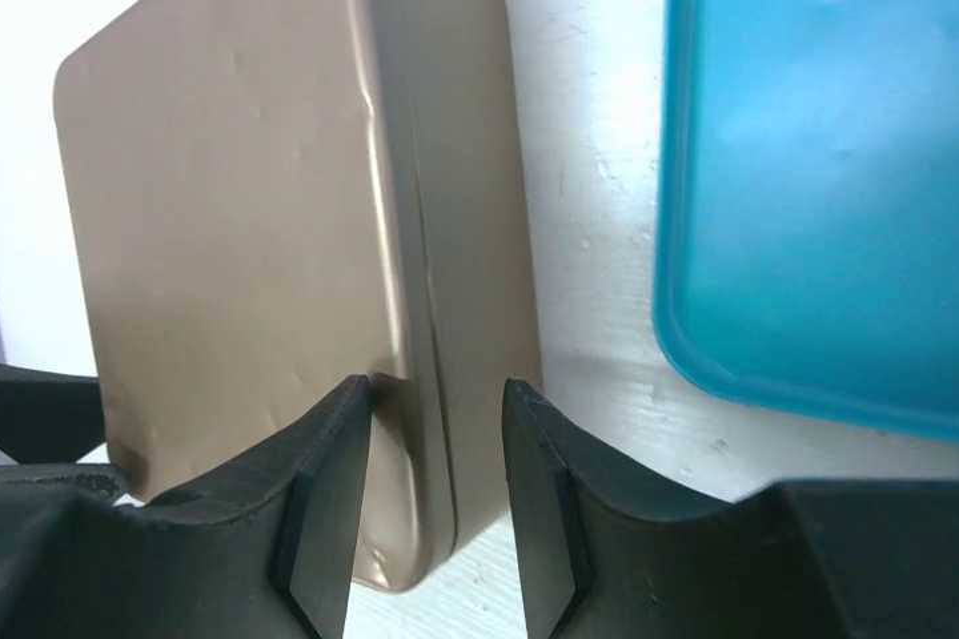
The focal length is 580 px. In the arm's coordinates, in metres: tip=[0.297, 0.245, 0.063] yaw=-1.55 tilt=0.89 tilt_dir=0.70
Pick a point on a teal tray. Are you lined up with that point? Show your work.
Teal tray: at (838, 238)
Where the gripper would land, going straight down: (435, 389)
Error right in the image ≈ 0.080 m
Error up in the image ≈ 0.039 m
Image right, in the arm's axes = (cos(yaw), sin(yaw)) = (cos(-1.55), sin(-1.55)) = (0.021, -1.000)
Image up, in the arm's axes = (-sin(yaw), cos(yaw)) = (1.000, 0.021)
Move = error right × image right + error up × image up = 0.080 × (0.021, -1.000) + 0.039 × (1.000, 0.021) = (0.041, -0.079) m
Target = tip + move = (0.297, 0.245) + (0.041, -0.079) = (0.338, 0.166) m
Length of the move = √(0.041² + (-0.079)²) = 0.089 m
Lined up (within 0.02 m)? 0.089 ≥ 0.02, so no
